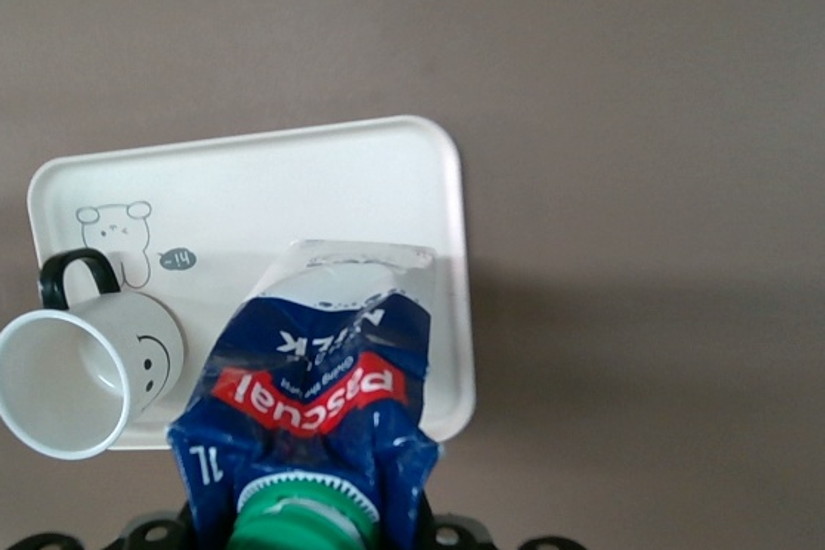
Looking at this photo, what's the depth of the white cup? 16.5 inches
Tell me how wide the white cup is. 4.5 inches
